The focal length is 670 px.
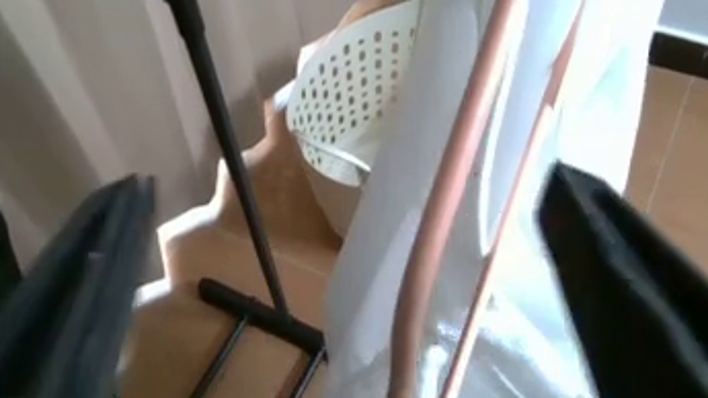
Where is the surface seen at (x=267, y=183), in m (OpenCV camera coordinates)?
(-0.191, -0.034, 1.445)

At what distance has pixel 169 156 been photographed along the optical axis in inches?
43.41

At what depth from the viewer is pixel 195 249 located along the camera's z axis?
1362 mm

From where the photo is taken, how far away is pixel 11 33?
2.444ft

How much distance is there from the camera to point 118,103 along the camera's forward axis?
3.084 ft

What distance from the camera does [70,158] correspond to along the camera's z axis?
0.906 m

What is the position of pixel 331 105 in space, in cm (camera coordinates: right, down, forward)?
(-5.0, -19.2, 137.8)

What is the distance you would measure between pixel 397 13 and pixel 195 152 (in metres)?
0.477

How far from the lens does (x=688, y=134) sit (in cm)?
147.5

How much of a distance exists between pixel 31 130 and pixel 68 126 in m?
0.056

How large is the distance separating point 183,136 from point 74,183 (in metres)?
0.230

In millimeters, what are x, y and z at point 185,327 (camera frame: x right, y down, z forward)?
(-330, 250, 1268)

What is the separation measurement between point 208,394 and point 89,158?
51.2cm

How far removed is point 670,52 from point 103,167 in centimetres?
124.3

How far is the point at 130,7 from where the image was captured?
883 millimetres

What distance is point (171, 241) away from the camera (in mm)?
1325

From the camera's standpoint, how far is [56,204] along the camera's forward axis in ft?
3.031
